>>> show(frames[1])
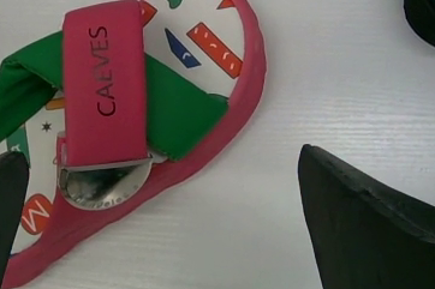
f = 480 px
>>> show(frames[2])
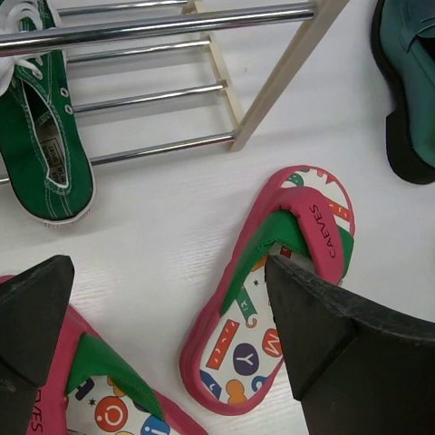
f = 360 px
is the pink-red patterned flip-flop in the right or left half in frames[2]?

Right.

